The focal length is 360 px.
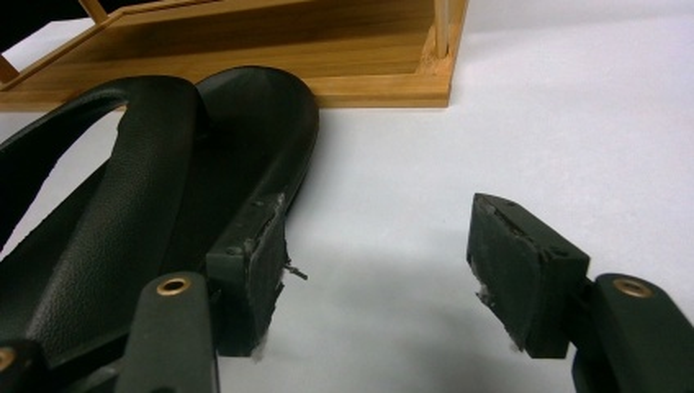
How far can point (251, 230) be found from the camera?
8.0 cm

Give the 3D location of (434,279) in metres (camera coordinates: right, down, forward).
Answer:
(0.031, 0.030, 0.127)

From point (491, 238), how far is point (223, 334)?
0.204ft

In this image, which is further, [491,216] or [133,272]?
[133,272]

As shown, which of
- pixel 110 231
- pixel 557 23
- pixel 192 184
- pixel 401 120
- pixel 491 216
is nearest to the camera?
pixel 491 216

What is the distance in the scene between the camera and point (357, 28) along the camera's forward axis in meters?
0.271

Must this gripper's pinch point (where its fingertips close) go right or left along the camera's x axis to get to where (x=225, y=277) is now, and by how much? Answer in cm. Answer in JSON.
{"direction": "left", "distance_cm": 3.3}

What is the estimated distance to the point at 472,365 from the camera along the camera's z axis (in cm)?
10.5

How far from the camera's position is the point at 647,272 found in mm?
112

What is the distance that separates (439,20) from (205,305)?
0.631ft

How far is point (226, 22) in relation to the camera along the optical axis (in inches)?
14.01

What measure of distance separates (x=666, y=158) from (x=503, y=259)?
114mm

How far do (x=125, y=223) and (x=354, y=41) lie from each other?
0.207 m

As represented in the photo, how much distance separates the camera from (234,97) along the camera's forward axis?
207 mm

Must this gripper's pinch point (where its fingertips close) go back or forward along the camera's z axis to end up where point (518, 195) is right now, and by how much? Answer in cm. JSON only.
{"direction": "forward", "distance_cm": 3.0}

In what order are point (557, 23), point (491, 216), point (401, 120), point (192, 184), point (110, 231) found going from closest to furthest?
point (491, 216) < point (110, 231) < point (192, 184) < point (401, 120) < point (557, 23)

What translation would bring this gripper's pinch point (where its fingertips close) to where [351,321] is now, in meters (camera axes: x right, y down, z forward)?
(-0.007, 0.037, 0.011)

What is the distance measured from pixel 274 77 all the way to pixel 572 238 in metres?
0.171

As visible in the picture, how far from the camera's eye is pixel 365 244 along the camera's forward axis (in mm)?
143

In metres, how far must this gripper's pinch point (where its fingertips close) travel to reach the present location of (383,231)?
0.035

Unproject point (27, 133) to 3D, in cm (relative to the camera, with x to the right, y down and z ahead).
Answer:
(-13.0, -2.6, 14.4)

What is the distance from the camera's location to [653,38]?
190 millimetres

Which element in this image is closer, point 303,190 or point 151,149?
point 151,149

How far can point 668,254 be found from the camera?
11.4cm

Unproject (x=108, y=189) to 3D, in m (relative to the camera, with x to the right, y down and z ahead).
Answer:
(-0.074, -0.002, 0.110)

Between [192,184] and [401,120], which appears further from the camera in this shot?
[401,120]

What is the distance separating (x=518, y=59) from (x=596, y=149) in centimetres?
8.3
